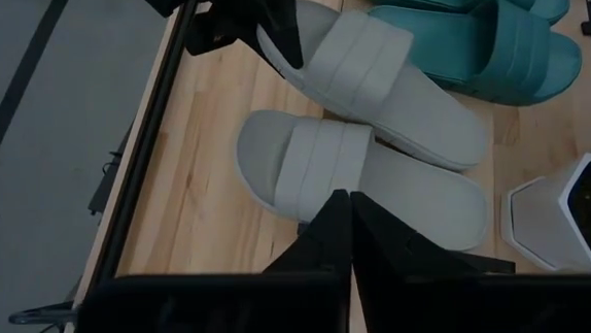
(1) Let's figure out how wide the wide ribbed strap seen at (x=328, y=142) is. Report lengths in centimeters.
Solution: It's about 7.0 centimeters across.
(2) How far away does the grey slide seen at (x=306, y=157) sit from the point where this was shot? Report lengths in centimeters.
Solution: Depth: 30.1 centimeters.
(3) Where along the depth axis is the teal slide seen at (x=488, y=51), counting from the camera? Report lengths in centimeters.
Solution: Approximately 36.3 centimeters.
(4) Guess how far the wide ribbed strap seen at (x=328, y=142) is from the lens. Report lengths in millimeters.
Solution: It's roughly 303 millimeters from the lens.
